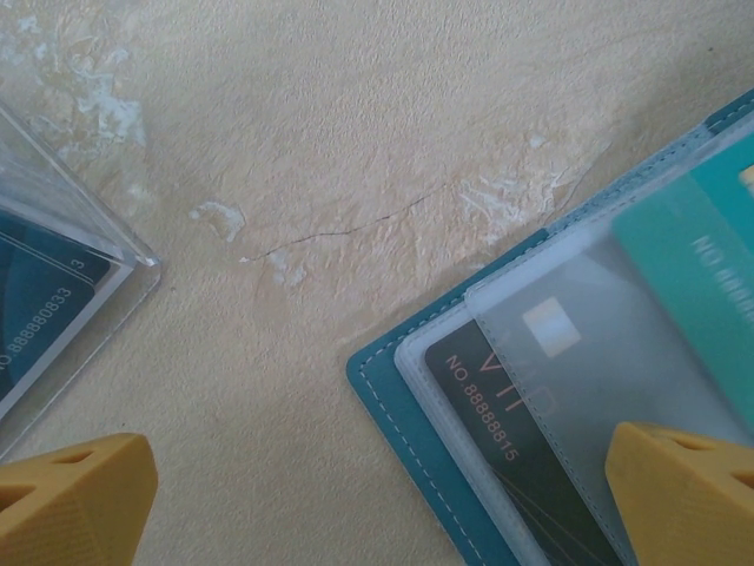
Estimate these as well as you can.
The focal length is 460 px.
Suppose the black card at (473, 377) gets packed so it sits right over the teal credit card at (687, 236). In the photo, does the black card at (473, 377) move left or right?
right
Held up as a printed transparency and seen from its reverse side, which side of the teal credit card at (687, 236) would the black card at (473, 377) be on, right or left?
right
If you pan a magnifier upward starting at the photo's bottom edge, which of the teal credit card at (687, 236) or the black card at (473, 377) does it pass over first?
the black card
